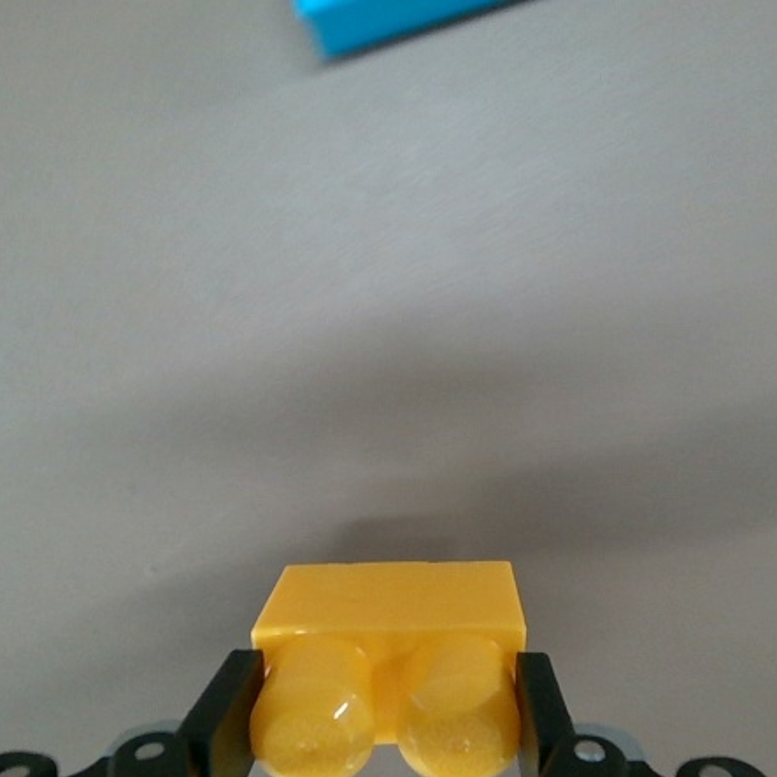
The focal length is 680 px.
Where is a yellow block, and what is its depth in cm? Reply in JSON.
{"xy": [393, 649], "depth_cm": 15.9}
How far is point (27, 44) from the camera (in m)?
0.21
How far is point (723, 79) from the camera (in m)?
0.21
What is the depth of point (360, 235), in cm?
22.2
